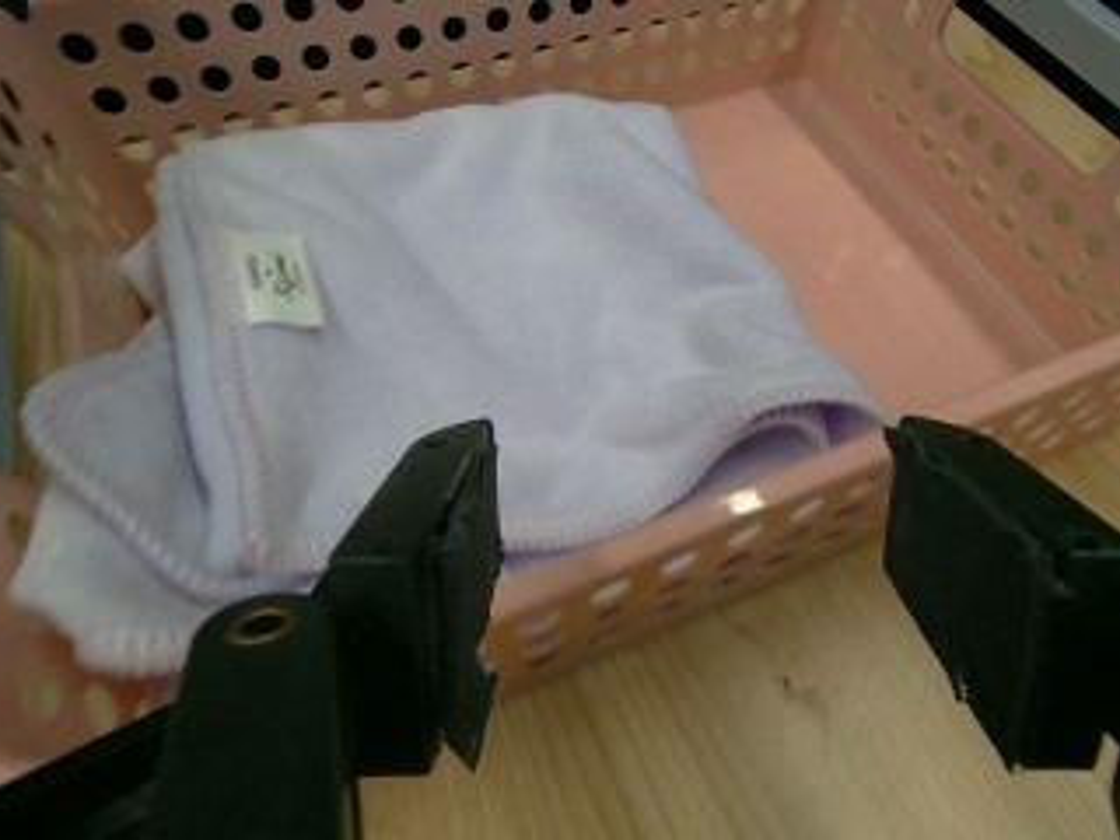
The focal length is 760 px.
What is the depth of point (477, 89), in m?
0.27
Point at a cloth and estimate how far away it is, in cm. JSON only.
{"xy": [484, 278], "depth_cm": 21.1}
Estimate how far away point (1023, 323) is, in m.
0.26
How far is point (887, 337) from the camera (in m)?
0.26
